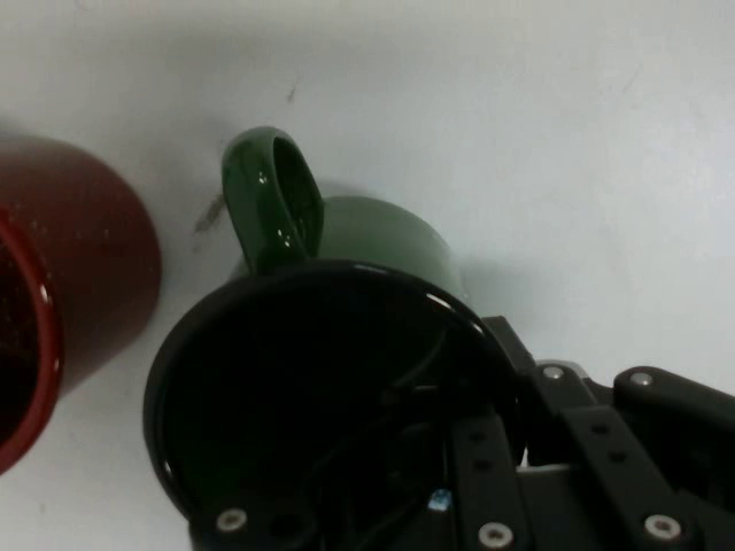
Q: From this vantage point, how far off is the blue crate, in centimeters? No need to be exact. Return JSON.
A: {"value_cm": null}
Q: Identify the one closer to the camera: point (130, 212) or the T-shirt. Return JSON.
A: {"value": null}
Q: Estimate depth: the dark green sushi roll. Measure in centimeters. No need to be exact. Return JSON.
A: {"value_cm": null}
